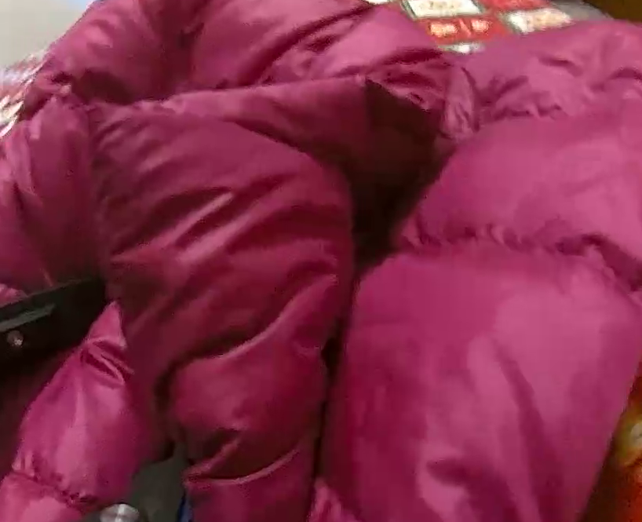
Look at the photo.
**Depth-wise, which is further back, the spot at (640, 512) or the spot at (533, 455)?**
spot at (640, 512)

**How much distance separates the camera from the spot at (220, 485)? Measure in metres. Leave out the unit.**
0.072

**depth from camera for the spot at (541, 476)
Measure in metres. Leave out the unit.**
0.055

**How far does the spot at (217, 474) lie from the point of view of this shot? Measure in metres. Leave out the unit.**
0.072

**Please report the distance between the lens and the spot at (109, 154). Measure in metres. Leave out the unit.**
0.072

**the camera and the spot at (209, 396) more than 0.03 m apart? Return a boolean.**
true

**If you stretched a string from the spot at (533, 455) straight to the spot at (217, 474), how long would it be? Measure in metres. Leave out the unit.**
0.049

